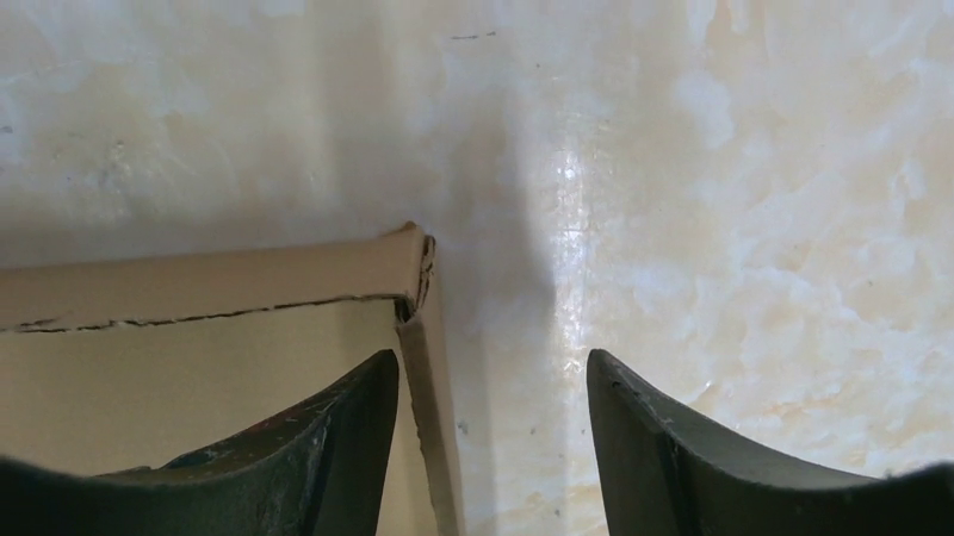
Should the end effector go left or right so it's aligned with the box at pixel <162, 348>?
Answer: Left.
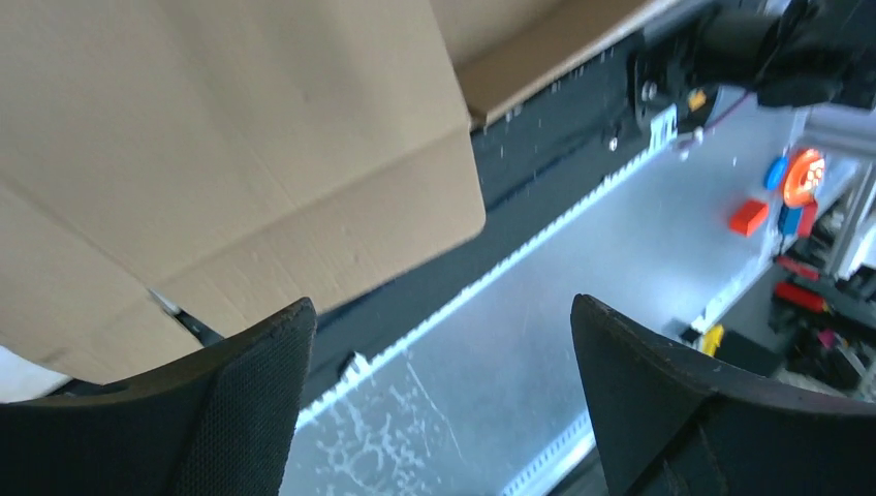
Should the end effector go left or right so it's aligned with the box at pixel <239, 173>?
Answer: Left.
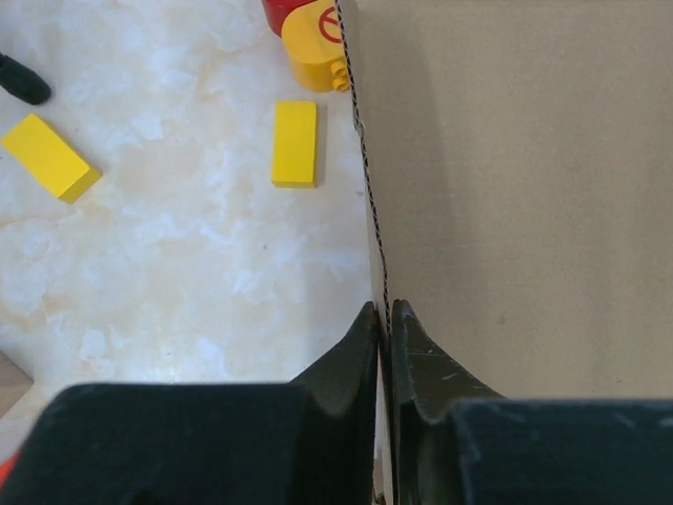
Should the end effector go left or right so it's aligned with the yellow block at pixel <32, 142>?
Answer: Left.
